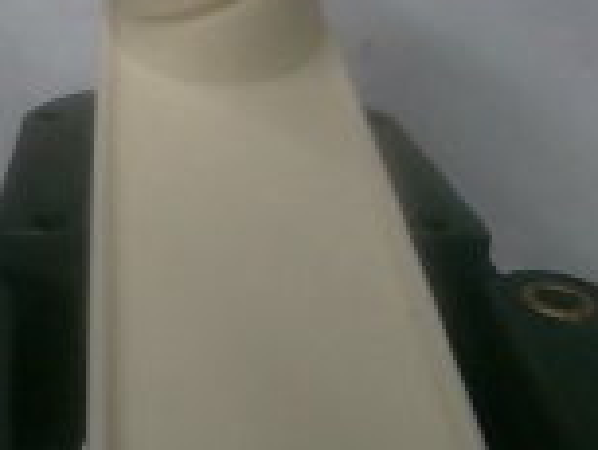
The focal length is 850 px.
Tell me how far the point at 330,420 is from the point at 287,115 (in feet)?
0.119

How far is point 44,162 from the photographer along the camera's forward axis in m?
0.089

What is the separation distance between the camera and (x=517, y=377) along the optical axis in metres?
0.071

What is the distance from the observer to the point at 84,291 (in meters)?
0.078

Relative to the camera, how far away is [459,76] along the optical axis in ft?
0.624

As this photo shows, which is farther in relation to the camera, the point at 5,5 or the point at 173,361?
the point at 5,5

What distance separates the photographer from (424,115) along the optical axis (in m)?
0.188

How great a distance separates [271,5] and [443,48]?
106 millimetres

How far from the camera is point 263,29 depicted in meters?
0.095

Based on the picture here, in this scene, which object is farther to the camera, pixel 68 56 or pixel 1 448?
pixel 68 56

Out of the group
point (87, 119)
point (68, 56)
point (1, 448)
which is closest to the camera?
point (1, 448)

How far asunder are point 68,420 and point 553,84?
0.140m

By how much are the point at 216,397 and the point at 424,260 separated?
2.7cm

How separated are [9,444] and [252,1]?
0.183 feet

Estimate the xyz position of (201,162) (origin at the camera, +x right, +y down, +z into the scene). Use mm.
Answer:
(-10, -6, 86)

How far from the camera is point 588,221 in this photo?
174 millimetres

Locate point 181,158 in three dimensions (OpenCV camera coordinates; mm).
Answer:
(-12, -7, 86)

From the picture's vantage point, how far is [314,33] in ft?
0.329

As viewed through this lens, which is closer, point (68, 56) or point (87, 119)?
point (87, 119)

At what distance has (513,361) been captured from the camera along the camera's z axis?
2.85 inches

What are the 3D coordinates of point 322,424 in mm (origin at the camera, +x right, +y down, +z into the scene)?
(1, 15, 68)

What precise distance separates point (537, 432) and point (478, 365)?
0.012m

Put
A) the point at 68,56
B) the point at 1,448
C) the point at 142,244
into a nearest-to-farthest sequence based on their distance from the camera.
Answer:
the point at 1,448 < the point at 142,244 < the point at 68,56
